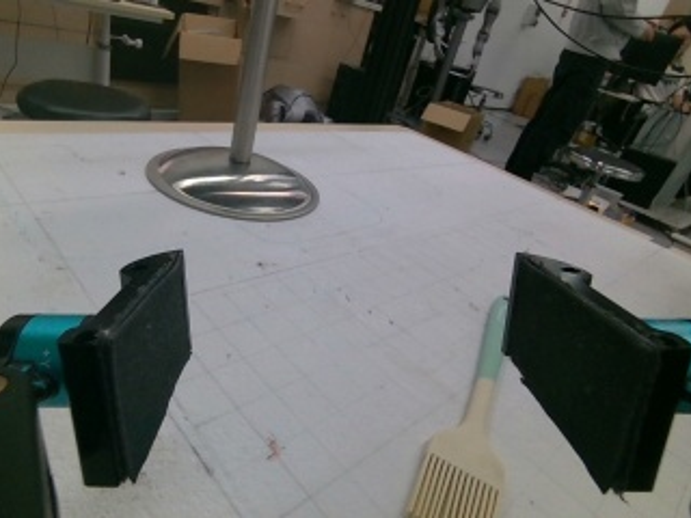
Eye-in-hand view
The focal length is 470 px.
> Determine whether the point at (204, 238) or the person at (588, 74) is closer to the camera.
point at (204, 238)
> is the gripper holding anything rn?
No, the jaws are open with nothing gripped between them.
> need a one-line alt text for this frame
Open black gripper jaws over a marked white tabletop with a pastry-style brush and a metal pole base, in a cluttered workspace.
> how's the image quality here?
Soft and a bit grainy, indoor light
